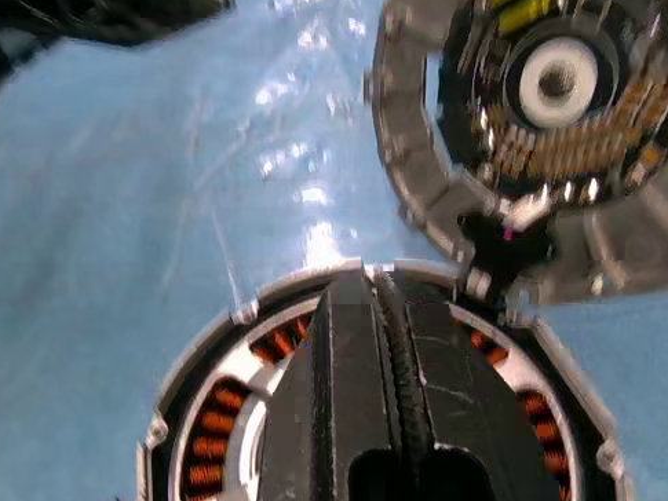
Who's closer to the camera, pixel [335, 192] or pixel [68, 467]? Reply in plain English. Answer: Of pixel [68, 467] and pixel [335, 192], the one nearer the lens is pixel [68, 467].
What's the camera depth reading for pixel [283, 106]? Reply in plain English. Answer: Pixel [283, 106] appears at a camera distance of 0.257 m.
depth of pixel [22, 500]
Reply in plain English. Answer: The photo places pixel [22, 500] at a depth of 0.139 m.
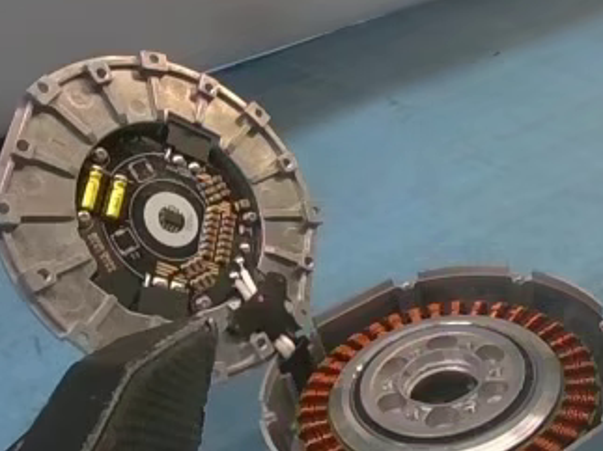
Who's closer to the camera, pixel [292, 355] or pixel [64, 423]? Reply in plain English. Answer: Of pixel [64, 423] and pixel [292, 355], the one nearer the lens is pixel [64, 423].
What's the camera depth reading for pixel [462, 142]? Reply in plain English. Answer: Pixel [462, 142] appears at a camera distance of 0.394 m.
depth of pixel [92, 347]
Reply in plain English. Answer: The photo places pixel [92, 347] at a depth of 0.179 m.
